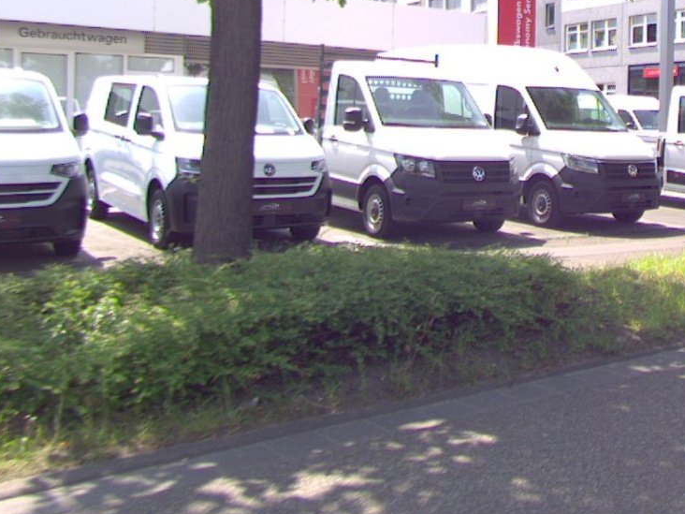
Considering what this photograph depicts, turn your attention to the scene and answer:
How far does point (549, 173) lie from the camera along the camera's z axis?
1346cm

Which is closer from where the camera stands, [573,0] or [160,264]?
[160,264]

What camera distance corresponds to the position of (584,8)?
52.2m

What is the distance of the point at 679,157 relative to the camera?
664 inches

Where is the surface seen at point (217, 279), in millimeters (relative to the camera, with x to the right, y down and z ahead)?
(-763, 126, 6241)

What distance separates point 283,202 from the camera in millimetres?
10943

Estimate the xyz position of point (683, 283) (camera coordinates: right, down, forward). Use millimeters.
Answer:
(3217, 270, 8494)

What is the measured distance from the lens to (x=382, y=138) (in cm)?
1212

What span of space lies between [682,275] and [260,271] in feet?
15.8

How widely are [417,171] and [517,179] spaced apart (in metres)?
1.44

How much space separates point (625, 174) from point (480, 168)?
3.18 metres

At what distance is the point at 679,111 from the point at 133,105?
1011 centimetres

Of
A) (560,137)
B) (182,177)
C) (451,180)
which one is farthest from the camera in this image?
(560,137)

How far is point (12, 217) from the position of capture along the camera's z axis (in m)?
9.72

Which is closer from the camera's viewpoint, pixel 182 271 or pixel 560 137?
pixel 182 271

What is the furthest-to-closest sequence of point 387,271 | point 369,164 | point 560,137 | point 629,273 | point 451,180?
1. point 560,137
2. point 369,164
3. point 451,180
4. point 629,273
5. point 387,271

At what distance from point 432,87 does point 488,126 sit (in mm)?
1616

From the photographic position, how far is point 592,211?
1320cm

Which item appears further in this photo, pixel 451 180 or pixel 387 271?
pixel 451 180

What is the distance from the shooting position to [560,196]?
13.4 meters

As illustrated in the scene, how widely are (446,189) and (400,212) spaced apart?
0.64 m

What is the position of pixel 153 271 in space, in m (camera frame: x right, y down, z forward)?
(-1.31, 0.08, 7.12)

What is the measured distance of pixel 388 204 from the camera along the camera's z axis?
473 inches
